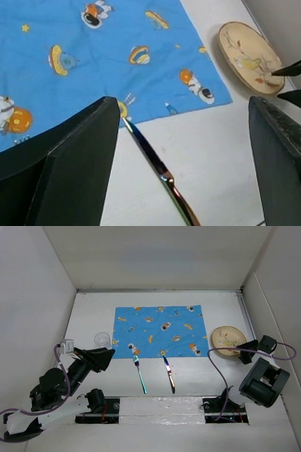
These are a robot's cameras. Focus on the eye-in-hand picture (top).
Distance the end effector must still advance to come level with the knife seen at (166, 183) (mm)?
114 millimeters
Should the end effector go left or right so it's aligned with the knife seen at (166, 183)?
left
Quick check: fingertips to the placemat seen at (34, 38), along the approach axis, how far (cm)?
27.5 centimeters
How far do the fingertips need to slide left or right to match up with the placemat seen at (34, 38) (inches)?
left: 8.8 inches
